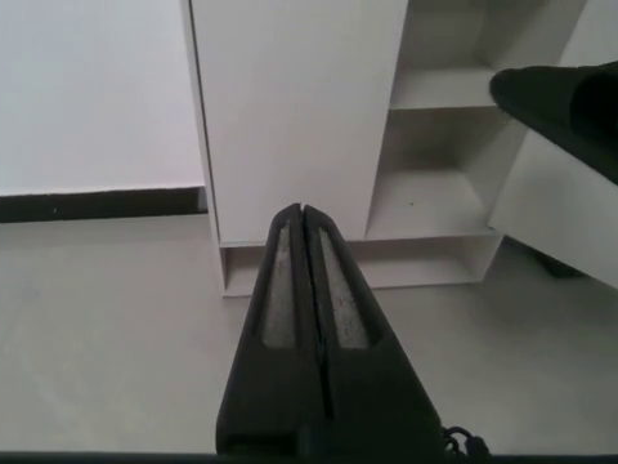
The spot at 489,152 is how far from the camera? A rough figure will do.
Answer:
approx. 61 cm
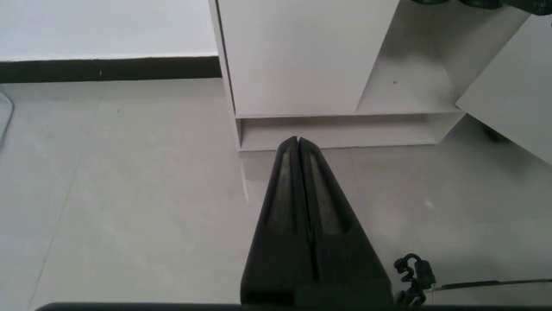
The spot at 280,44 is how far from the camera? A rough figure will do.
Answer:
approx. 35 cm
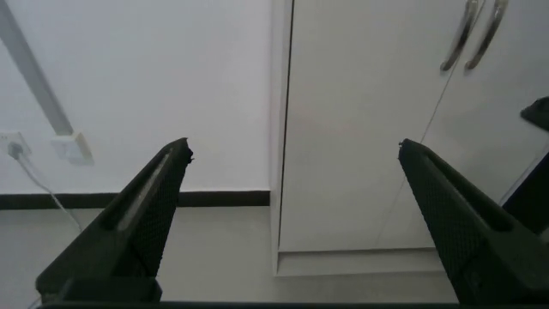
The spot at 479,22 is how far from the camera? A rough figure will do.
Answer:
approx. 30 cm
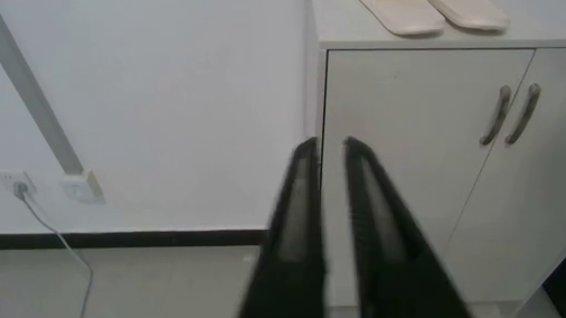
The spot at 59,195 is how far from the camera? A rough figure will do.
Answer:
approx. 79 cm
